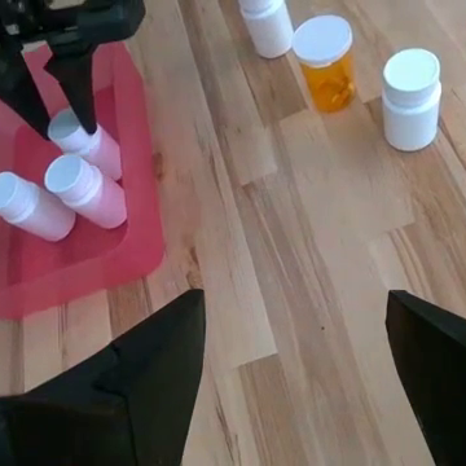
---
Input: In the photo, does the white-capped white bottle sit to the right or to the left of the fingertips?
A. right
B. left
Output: A.
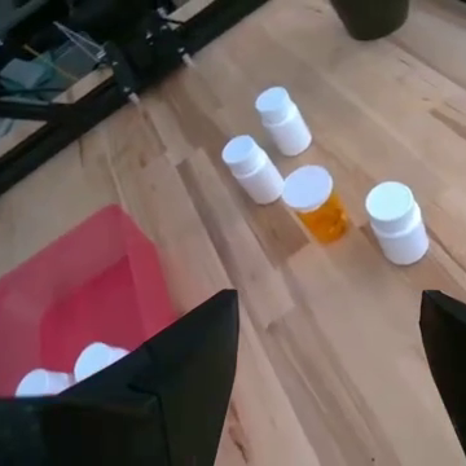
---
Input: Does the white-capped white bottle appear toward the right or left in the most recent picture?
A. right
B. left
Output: A.
